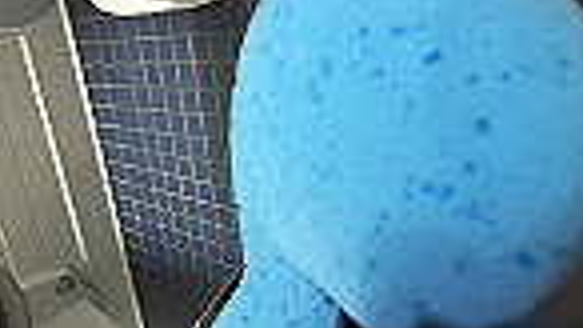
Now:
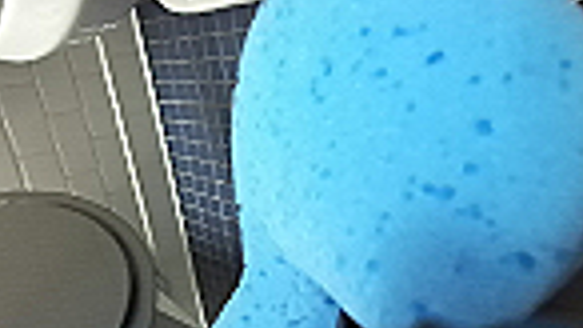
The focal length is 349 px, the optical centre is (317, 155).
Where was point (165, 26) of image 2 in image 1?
[98, 26]
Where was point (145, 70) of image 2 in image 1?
[77, 72]
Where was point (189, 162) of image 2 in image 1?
[125, 169]
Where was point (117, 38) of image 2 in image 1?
[41, 36]
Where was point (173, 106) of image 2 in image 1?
[107, 110]
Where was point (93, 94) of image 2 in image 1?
[15, 96]
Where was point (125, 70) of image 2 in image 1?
[54, 71]
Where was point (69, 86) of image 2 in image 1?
out of view
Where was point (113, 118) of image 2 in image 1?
[40, 122]
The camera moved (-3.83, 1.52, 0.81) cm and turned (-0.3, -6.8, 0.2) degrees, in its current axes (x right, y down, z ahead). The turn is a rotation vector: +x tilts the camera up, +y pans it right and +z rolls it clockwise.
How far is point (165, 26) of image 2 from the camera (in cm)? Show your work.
Match in image 1: (98, 26)
Lens distortion: small
Without the rotation = (98, 26) rotated by (0.3, 6.8, -0.2) degrees = (151, 33)
Disparity in x = 151 - 165 = -14 px
Pixels from centre = 151 - 317 = -166 px
Depth = (focal length * move right - pixels from centre * move ahead) / disparity = (349 * (-3.83) - (-166) * 0.81) / (-14) = (-1336.67 - (-134.46)) / (-14) = -1202.21 / (-14) = 85.9 cm
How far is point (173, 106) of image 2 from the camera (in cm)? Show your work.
Match in image 1: (107, 110)
Lens distortion: small
Without the rotation = (107, 110) rotated by (0.3, 6.8, -0.2) degrees = (160, 112)
Disparity in x = 160 - 173 = -13 px
Pixels from centre = 160 - 317 = -157 px
Depth = (focal length * move right - pixels from centre * move ahead) / disparity = (349 * (-3.83) - (-157) * 0.81) / (-13) = (-1336.67 - (-127.17)) / (-13) = -1209.5 / (-13) = 93.0 cm
